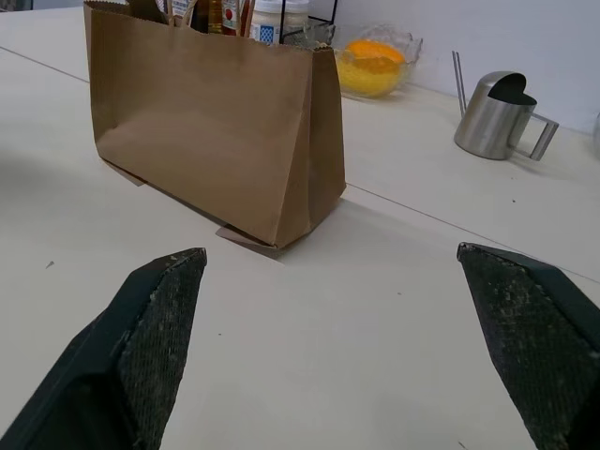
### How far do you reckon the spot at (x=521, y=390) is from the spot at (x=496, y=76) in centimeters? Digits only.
47.8

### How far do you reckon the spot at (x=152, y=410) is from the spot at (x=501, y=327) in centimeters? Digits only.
7.5

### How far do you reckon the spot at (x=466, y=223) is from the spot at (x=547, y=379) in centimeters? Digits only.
30.7

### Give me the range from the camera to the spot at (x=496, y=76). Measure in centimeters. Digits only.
45.1

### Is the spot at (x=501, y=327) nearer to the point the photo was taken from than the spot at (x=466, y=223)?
Yep

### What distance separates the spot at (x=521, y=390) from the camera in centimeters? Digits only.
7.5

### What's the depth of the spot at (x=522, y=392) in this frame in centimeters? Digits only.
7.4

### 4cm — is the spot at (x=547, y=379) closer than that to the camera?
Nope

